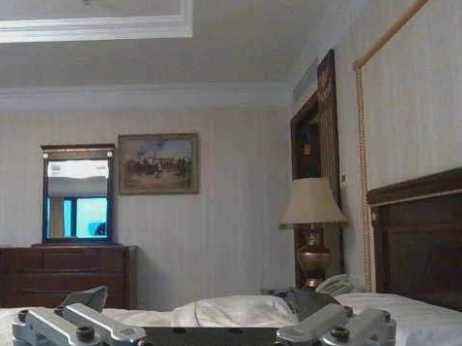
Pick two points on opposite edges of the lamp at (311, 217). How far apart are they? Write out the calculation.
True span ≈ 55.5 cm
Edge pixels: (295, 181), (330, 261)
Span in the image = sqrt((330 - 295)^2 + (261 - 181)^2) = 87 px
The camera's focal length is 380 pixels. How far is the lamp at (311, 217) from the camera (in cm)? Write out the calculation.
Depth = focal length * true span / span in the image = 380 * 55.5 / 87 = 242.4 cm
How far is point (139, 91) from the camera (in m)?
3.875
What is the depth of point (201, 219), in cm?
375.9
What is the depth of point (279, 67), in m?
3.489
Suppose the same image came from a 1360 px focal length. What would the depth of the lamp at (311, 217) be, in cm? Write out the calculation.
Depth = focal length * true span / span in the image = 1360 * 55.5 / 87 = 867.6 cm
